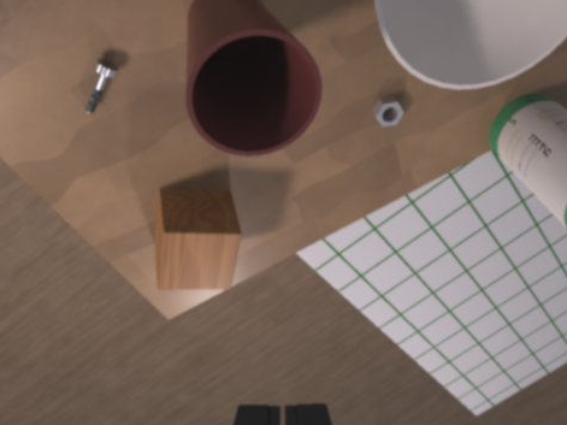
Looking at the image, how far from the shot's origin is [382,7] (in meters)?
0.362

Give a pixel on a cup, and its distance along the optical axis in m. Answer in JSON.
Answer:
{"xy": [247, 77], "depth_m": 0.372}

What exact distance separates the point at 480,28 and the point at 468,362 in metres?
0.423

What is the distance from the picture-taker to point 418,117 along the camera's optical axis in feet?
1.518

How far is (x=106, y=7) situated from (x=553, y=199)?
1.072 feet

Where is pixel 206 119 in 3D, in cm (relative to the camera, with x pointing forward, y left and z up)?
(31.6, 4.1, 5.0)

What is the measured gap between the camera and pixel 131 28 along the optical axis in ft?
1.229

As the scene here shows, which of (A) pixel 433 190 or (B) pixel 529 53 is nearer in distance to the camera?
(B) pixel 529 53

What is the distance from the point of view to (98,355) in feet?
4.894

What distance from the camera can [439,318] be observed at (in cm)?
62.4

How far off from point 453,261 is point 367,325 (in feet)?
3.661

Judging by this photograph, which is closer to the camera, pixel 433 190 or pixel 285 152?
pixel 285 152

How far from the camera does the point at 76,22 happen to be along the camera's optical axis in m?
0.366

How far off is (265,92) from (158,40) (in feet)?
0.280

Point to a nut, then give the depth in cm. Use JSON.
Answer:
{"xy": [390, 117], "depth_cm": 45.1}

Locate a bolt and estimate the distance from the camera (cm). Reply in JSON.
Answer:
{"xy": [104, 74], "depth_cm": 37.4}

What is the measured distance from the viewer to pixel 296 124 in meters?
0.319

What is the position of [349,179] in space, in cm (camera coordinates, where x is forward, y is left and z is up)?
(48.5, -5.5, 2.7)

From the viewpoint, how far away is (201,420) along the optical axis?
1751 mm

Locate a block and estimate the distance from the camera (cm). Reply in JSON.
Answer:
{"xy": [195, 240], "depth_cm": 41.7}
